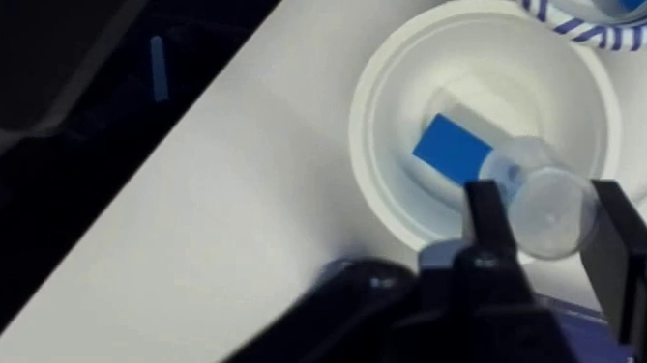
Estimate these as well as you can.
Input: Please compute the straight-line distance between the spot at column 609, row 211 and the white bowl located at column 393, row 110. No need to be exact.
Output: About 316 mm
Input: The spot at column 350, row 3 from the spot at column 345, row 63, distance? No need to be exact.
Output: About 40 mm
Input: What's the camera's distance to the white bowl located at column 393, row 110? No need to be exact.
Output: About 455 mm
Input: Please tell me the depth of the spot at column 512, row 73 as seen from the camera. No need to be exact.
Output: About 440 mm
Input: What depth would a depth sensor at the camera report for the spot at column 350, row 3? No need to be exact.
Output: About 470 mm
